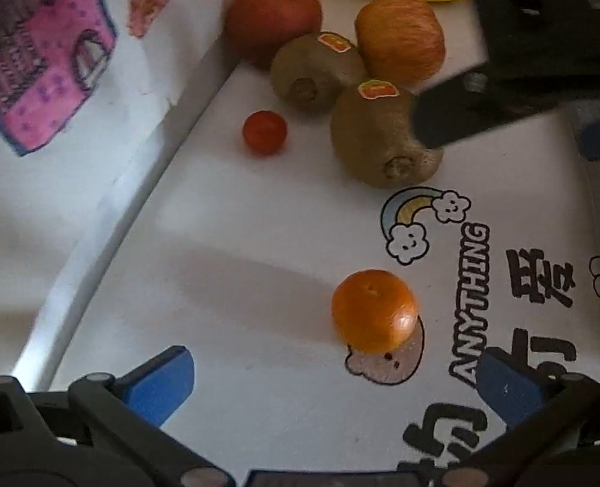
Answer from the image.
depth of the small orange near (375, 310)
1. 31.8 cm
2. 16.4 cm
2. 16.4 cm
If you measured from the camera, would pixel (218, 190) or pixel (223, 272) be closer?
1. pixel (218, 190)
2. pixel (223, 272)
2. pixel (223, 272)
dist pixel (492, 428) to the small orange near (375, 310)?
1. 6.9 cm
2. 3.9 cm
1. 6.9 cm
Check whether the distance from the camera to pixel (451, 291) is below 8 cm.
1. Yes
2. No
2. No
